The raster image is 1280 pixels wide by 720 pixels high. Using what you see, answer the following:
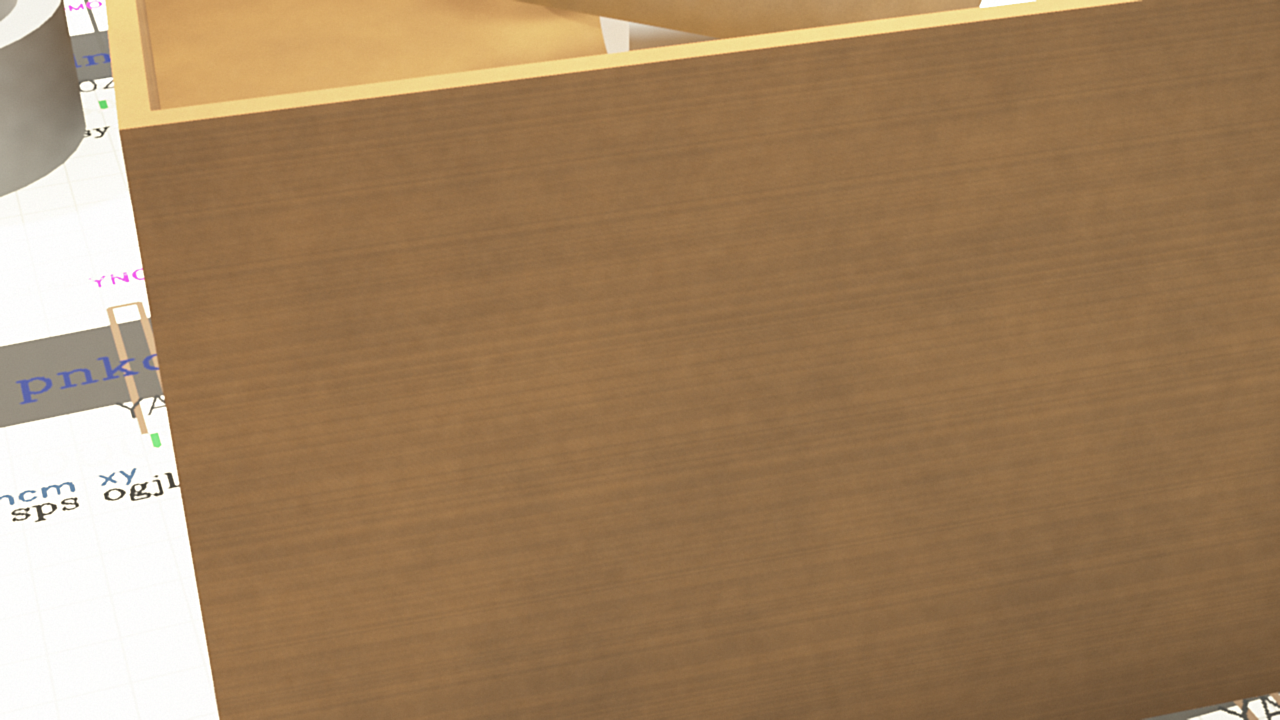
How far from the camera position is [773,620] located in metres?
0.42

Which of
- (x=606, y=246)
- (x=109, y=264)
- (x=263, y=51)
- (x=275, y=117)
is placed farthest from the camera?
(x=263, y=51)

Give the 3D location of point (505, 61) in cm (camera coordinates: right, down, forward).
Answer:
(-4.7, -10.4, 74.4)

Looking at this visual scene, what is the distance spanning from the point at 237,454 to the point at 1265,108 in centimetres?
19.3

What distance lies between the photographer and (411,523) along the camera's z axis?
1.265 feet

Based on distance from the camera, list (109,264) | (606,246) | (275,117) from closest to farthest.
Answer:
(275,117) → (606,246) → (109,264)

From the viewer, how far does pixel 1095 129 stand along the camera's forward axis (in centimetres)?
37.7

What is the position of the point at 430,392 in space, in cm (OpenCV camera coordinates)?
(-3.7, 0.6, 37.2)

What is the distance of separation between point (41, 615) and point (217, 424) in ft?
0.52

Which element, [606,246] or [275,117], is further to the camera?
[606,246]

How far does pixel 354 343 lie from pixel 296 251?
0.068 ft

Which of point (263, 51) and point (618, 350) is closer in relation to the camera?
point (618, 350)

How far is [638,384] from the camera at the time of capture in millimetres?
382

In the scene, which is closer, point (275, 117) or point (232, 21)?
point (275, 117)

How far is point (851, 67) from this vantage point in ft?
1.18

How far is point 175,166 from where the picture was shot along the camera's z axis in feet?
1.11

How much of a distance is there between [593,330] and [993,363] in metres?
0.08

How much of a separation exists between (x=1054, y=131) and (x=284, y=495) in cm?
15.0

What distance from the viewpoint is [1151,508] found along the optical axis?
1.408 ft

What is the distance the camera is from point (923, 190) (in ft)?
1.23

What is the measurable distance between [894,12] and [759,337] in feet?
0.34

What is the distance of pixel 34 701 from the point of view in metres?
0.47

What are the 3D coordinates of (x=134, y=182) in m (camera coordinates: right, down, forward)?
(-0.080, -0.028, 0.337)
